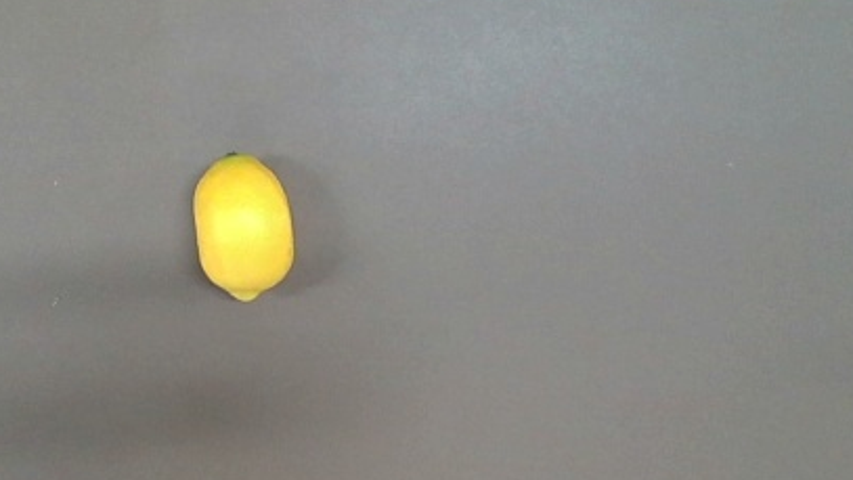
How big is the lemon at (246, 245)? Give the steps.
True span ≈ 9.2 cm
Opposite edges: (234, 153), (253, 299)
Span in the image = √((253 − 234)² + (299 − 153)²) = 147 px
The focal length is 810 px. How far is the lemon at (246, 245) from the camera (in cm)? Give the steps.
Depth = focal length × true span / span in the image = 810 × 9.2 / 147 = 50.7 cm
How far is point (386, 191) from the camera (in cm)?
54.2
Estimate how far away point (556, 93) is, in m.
0.52
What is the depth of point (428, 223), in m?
0.55
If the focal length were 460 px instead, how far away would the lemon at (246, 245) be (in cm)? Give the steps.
Depth = focal length × true span / span in the image = 460 × 9.2 / 147 = 28.8 cm
